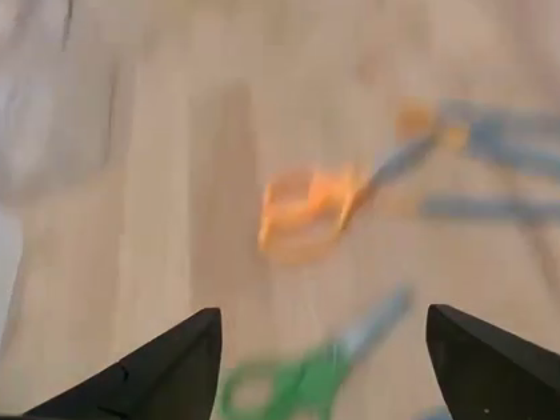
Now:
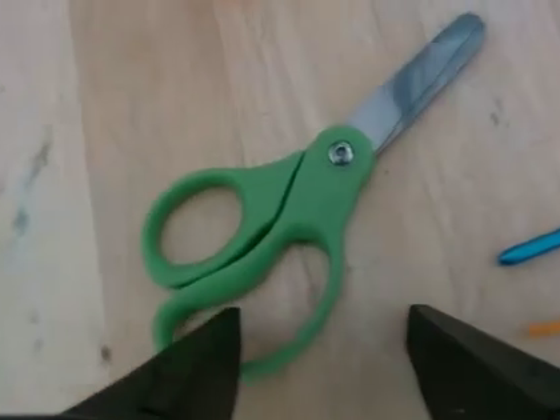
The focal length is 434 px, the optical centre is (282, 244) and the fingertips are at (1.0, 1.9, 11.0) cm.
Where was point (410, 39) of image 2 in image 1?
[377, 292]
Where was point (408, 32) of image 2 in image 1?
[374, 291]
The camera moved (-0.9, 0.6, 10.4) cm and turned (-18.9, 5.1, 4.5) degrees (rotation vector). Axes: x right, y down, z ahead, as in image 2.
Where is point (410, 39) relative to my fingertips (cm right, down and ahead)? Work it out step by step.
Match in image 1: (377, 292)
Lens distortion: small
Corrected for the turn = (377, 292) rotated by (18.9, -5.1, -4.5) degrees = (336, 141)
Parallax in y = 141 − 39 = 102 px
Pixels from centre = 141 − 244 = -103 px
Depth = (focal length × move down − pixels from centre × move ahead) ÷ parallax = (434 × 0.6 − (-103) × 10.4) ÷ 102 = (260.4 − (-1071.2)) ÷ 102 = 1331.6 ÷ 102 = 13.1 cm
Right of the camera = (x − centre x) × depth ÷ focal length = (410 − 282) × 13.1 ÷ 434 = 3.9 cm
Down from the camera = (y − centre y) × depth ÷ focal length = (39 − 244) × 13.1 ÷ 434 = -6.2 cm
From the fingertips = (right, down, depth) − fingertips = (3.9, -6.2, 13.1) − (1.0, 1.9, 11.0) = (2.9, -8.1, 2.1) cm
Is that point where the fingertips would close? no
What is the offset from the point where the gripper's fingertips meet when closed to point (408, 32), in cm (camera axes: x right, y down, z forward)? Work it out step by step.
Match in image 1: (374, 291)
Lens distortion: small
Corrected for the turn = (374, 291) rotated by (18.9, -5.1, -4.5) degrees = (333, 140)
Parallax in y = 140 − 32 = 108 px
Pixels from centre = 140 − 244 = -104 px
Depth = (focal length × move down − pixels from centre × move ahead) ÷ parallax = (434 × 0.6 − (-104) × 10.4) ÷ 108 = (260.4 − (-1081.6)) ÷ 108 = 1342 ÷ 108 = 12.4 cm
Right of the camera = (x − centre x) × depth ÷ focal length = (408 − 282) × 12.4 ÷ 434 = 3.6 cm
Down from the camera = (y − centre y) × depth ÷ focal length = (32 − 244) × 12.4 ÷ 434 = -6.1 cm
From the fingertips = (right, down, depth) − fingertips = (3.6, -6.1, 12.4) − (1.0, 1.9, 11.0) = (2.6, -8.0, 1.4) cm
Is that point where the fingertips would close? no
